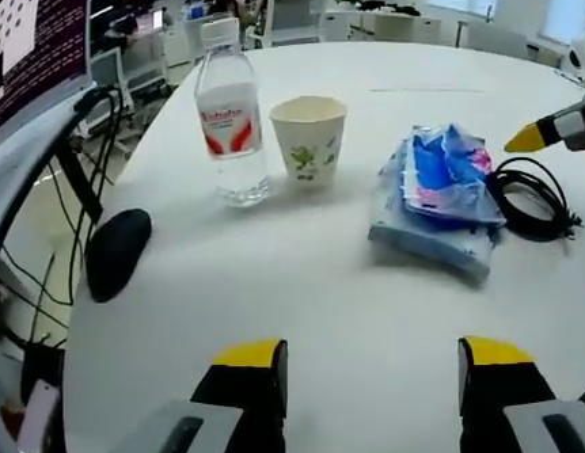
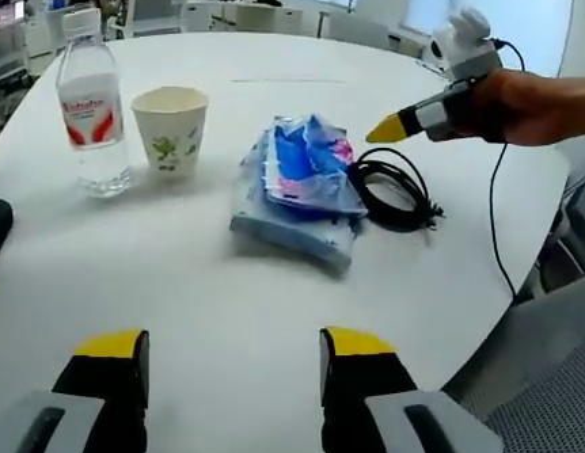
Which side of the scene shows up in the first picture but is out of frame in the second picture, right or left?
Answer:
left
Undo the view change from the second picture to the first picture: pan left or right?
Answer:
right
